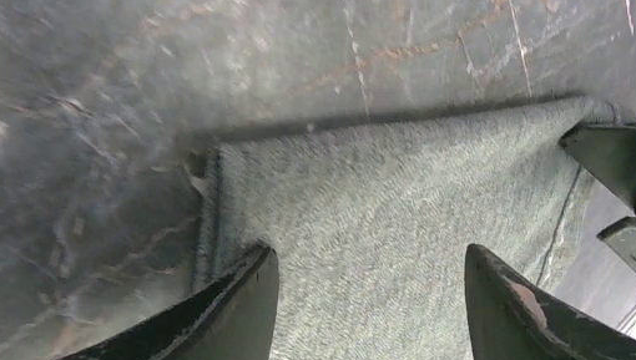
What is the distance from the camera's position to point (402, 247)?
0.198 metres

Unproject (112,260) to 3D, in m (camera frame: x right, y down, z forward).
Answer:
(-0.045, 0.018, 0.124)

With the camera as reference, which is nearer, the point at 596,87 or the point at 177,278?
the point at 177,278

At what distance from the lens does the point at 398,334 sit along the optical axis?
223 millimetres

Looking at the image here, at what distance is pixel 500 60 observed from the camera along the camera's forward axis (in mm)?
196

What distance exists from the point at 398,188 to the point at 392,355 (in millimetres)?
87

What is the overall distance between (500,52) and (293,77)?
3.79 inches

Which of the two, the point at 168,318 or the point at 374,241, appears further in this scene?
the point at 374,241

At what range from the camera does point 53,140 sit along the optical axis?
0.105 meters

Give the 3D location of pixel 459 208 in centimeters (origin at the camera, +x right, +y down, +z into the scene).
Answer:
(5.9, 1.2, 21.7)

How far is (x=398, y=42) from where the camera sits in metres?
0.156

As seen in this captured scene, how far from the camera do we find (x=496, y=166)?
224mm

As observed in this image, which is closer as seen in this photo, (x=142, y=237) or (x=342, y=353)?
(x=142, y=237)

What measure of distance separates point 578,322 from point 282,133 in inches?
3.30

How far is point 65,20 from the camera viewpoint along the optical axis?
9.8 centimetres

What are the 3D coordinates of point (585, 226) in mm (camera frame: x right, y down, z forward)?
(183, 31, 350)

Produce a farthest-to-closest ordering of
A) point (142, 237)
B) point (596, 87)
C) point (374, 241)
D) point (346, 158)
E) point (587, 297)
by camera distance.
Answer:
point (587, 297) → point (596, 87) → point (374, 241) → point (346, 158) → point (142, 237)

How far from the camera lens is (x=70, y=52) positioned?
3.97 inches

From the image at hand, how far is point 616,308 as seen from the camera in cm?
56.5

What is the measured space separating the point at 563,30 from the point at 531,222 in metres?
0.102

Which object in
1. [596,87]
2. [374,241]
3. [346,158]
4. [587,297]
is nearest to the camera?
[346,158]
